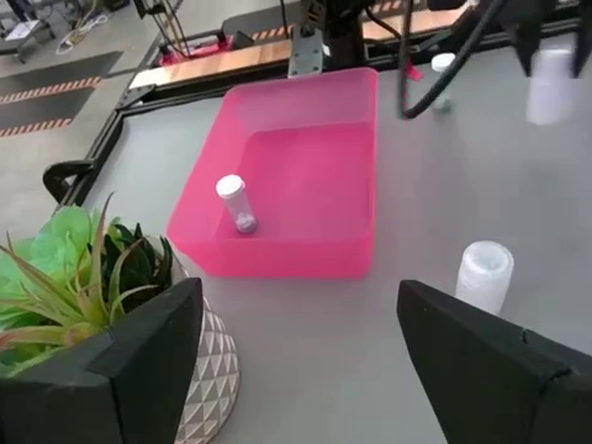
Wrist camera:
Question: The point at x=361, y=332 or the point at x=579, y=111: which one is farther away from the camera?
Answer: point at x=579, y=111

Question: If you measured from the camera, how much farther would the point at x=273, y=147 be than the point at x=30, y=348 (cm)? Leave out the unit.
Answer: 30.4

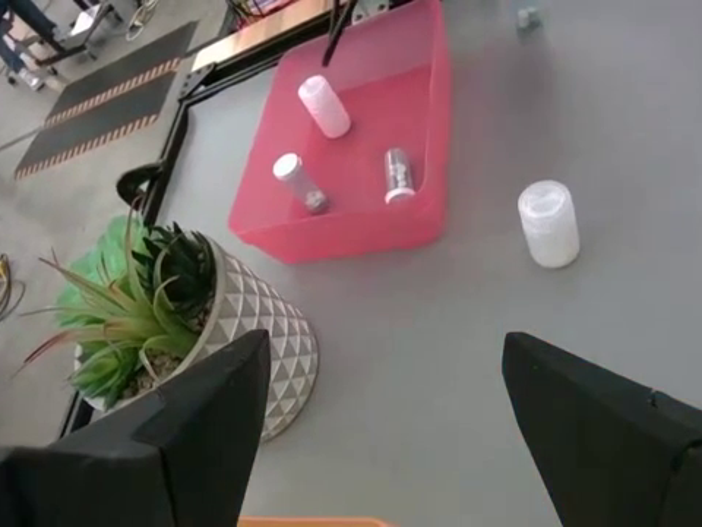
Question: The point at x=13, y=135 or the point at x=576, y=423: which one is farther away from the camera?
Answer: point at x=13, y=135

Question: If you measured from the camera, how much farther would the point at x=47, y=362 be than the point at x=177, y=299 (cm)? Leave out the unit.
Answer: 175.3

